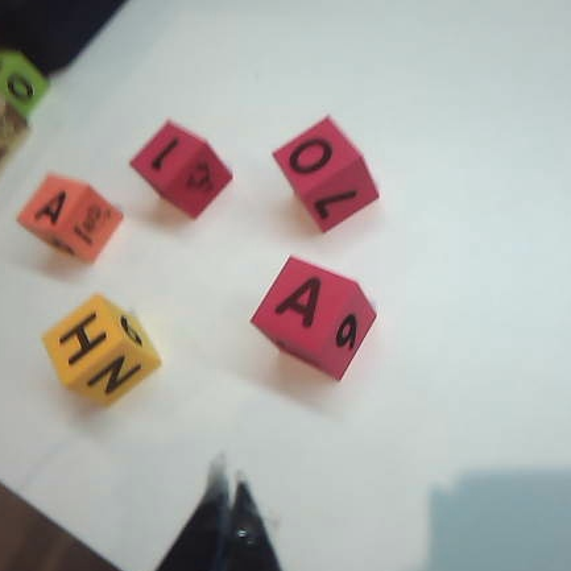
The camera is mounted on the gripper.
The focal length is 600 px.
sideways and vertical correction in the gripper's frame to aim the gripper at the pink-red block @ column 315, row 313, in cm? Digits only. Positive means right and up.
(+2.1, -12.7)
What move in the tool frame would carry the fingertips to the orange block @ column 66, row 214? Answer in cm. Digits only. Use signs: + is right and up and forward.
(-17.3, -13.4, +35.9)
